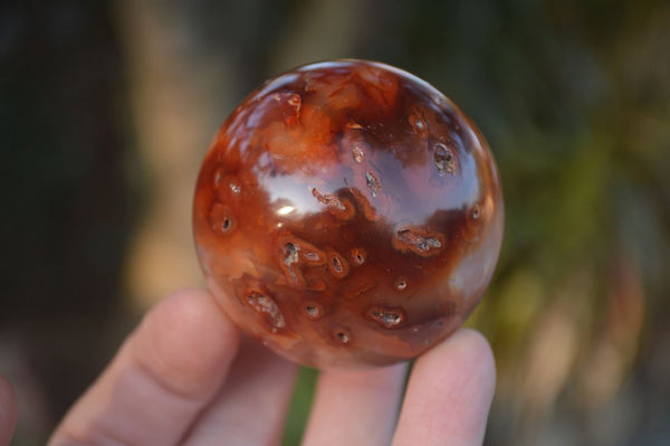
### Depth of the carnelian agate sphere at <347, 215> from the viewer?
Looks like 7.0 inches.

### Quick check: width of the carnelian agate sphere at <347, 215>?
My estimate is 2.2 inches.

